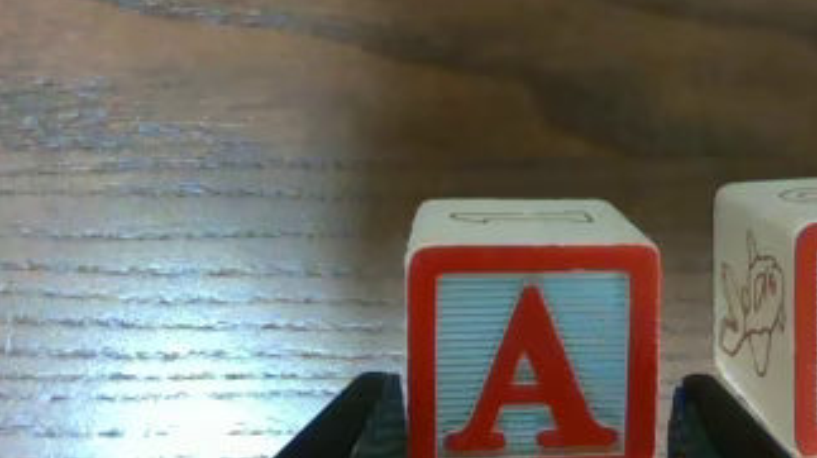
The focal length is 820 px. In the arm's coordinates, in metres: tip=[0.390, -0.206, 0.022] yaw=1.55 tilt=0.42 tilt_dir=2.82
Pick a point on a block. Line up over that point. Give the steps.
Block: pixel (532, 269)
Going straight down, the gripper lands at: (523, 416)
Error right in the picture: about 0.001 m
Error up in the picture: about 0.018 m
Picture right, in the arm's axes = (cos(yaw), sin(yaw)) = (cos(1.55), sin(1.55)) = (0.021, 1.000)
Picture up, in the arm's axes = (-sin(yaw), cos(yaw)) = (-1.000, 0.021)
Move = error right * picture right + error up * picture up = 0.001 * (0.021, 1.000) + 0.018 * (-1.000, 0.021) = (-0.018, 0.001) m
Goal = tip + move = (0.390, -0.206) + (-0.018, 0.001) = (0.372, -0.205) m
Length of the move = sqrt((-0.018)^2 + 0.001^2) = 0.018 m
Lined up to begin with (within 0.02 m)? 0.018 < 0.02, so yes
